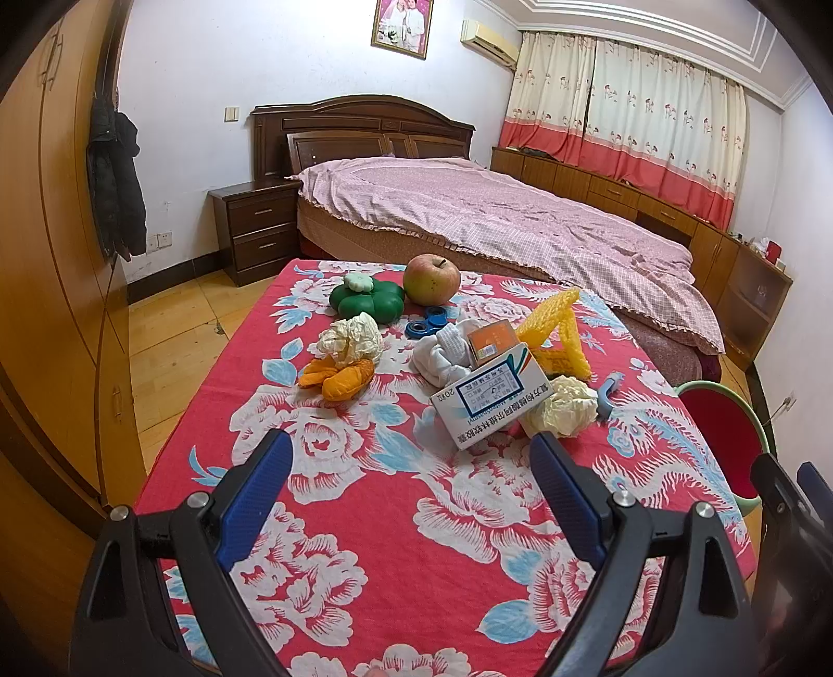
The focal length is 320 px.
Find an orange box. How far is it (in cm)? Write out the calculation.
Position in the image: (493, 339)
Endpoints: (471, 351), (514, 330)
Apparent span = sqrt((514 - 471)^2 + (351 - 330)^2) = 48 px
Actual span ≈ 4.5 cm
Distance = focal length * actual span / apparent span = 320 * 4.5 / 48 = 30.0 cm
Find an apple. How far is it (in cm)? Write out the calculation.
Position in the image: (432, 278)
Endpoints: (406, 268), (455, 293)
Apparent span = sqrt((455 - 406)^2 + (293 - 268)^2) = 55 px
Actual span ≈ 7.0 cm
Distance = focal length * actual span / apparent span = 320 * 7.0 / 55 = 40.7 cm
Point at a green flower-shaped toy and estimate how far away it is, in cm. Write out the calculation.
Position in the image: (374, 297)
Endpoints: (331, 292), (403, 303)
Apparent span = sqrt((403 - 331)^2 + (303 - 292)^2) = 73 px
Actual span ≈ 9.1 cm
Distance = focal length * actual span / apparent span = 320 * 9.1 / 73 = 39.9 cm
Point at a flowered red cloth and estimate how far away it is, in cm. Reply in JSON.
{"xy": [403, 553], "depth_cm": 17.6}
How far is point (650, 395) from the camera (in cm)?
31.5
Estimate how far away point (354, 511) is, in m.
0.20
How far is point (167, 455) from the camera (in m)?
0.20
